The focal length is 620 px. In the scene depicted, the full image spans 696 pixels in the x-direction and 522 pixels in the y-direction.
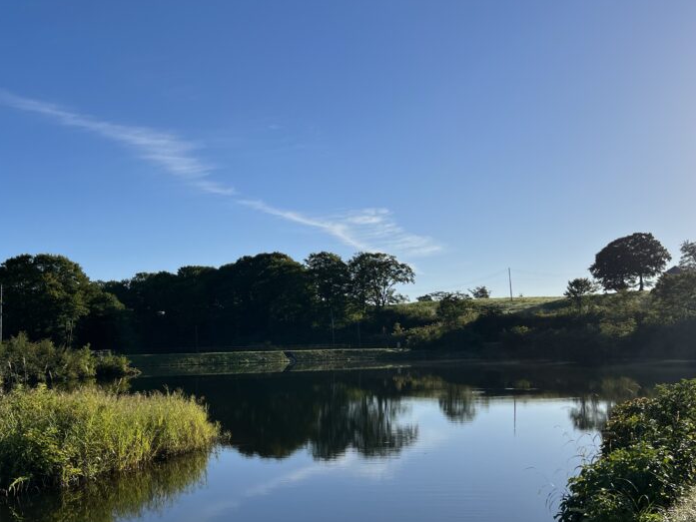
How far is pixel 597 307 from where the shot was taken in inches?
2341

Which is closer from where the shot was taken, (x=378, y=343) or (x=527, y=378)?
(x=527, y=378)

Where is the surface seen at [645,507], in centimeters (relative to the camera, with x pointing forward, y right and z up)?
(728, 360, -299)

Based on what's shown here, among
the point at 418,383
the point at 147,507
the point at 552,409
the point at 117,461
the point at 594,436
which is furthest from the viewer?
the point at 418,383

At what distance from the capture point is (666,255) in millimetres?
80169

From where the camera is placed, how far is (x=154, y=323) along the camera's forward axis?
79.0 meters

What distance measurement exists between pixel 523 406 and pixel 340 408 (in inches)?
314

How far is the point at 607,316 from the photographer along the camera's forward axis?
188ft

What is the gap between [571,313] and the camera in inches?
2409

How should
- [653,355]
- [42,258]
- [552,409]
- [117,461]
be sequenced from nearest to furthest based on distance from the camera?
[117,461], [552,409], [653,355], [42,258]

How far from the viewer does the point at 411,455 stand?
16296 millimetres

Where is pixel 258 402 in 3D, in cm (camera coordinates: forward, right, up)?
(3028, -448, -710)

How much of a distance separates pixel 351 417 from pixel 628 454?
16611mm

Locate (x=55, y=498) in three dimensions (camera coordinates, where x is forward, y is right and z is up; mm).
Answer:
(12028, -5872, -4780)

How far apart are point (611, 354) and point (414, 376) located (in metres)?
19.9

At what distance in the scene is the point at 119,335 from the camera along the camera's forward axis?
233ft

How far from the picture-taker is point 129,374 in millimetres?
52395

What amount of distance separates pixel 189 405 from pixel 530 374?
31.5 metres

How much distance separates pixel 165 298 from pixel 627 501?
252 feet

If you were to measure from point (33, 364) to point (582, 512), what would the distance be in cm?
4096

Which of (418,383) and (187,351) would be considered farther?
(187,351)

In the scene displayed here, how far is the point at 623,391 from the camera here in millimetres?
29382
